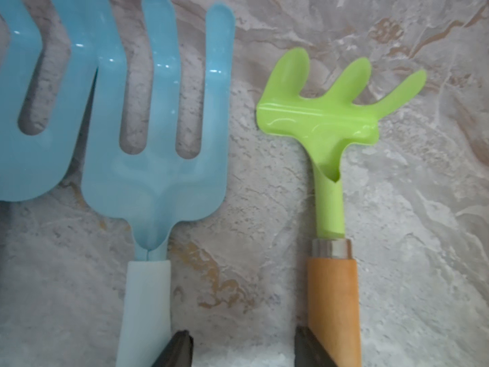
Prompt: How far is the blue fork seen at 155,177 from where the fingertips are?
Response: approximately 76 millimeters

Prompt: What lateral offset do the fingertips have to make up to be aligned with the green rake seen at 333,299?
Response: 40 millimeters to the right

Prompt: How far must you still advance to be level with the green rake seen at 333,299?
Response: approximately 11 millimeters

Prompt: What's the vertical misalignment between the gripper heading and the green rake seen at 333,299, seen in the wrist cam?
Response: 8 millimeters up

